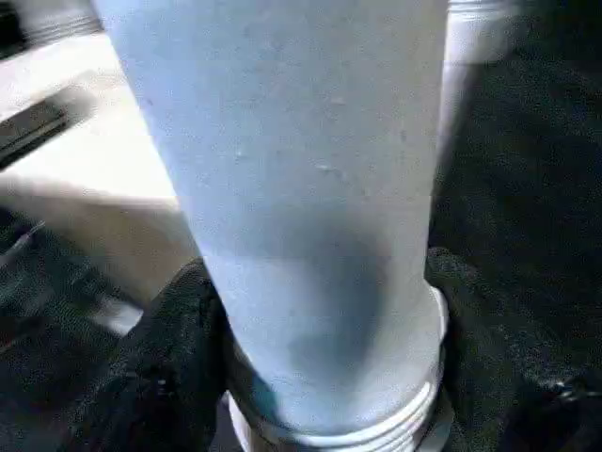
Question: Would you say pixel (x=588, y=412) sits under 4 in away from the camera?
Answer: yep

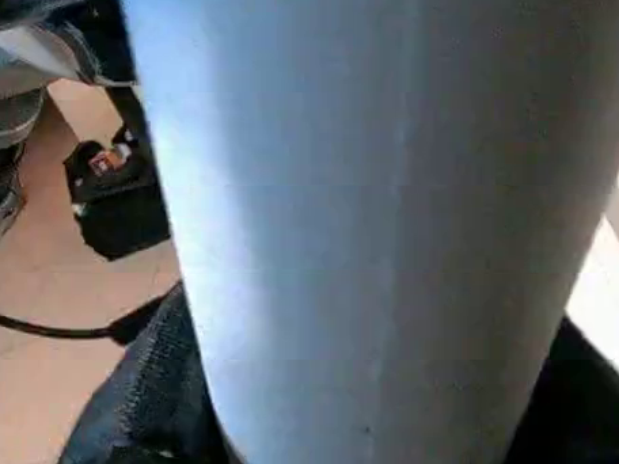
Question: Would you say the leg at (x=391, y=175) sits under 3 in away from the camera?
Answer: yep

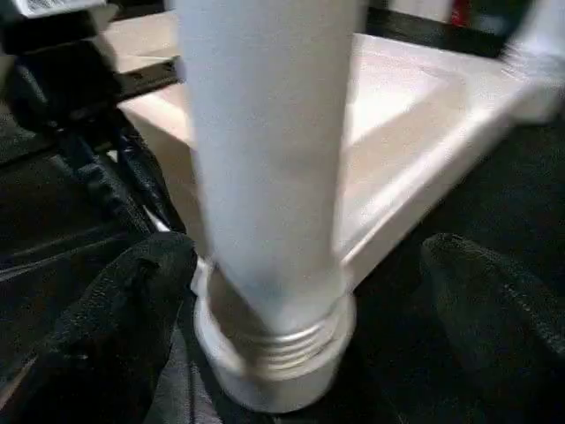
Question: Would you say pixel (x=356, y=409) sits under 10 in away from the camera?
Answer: yep

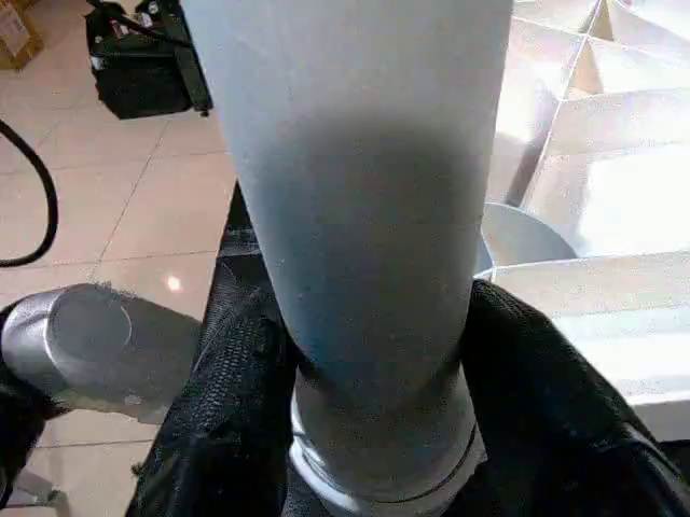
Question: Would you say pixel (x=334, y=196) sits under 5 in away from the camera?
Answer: yep

